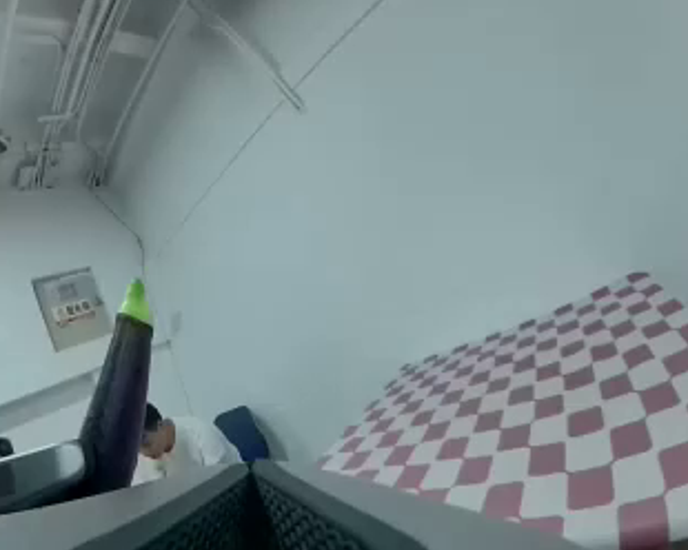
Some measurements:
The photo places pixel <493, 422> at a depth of 0.72 m.
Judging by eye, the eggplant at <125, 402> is 0.17 m from the camera.
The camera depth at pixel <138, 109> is 2.01 m.
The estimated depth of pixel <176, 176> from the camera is 2.02 m.
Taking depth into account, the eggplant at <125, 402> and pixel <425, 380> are 1.16 m apart.
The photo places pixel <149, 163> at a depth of 2.12 m.
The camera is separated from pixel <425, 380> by 1.20 m.
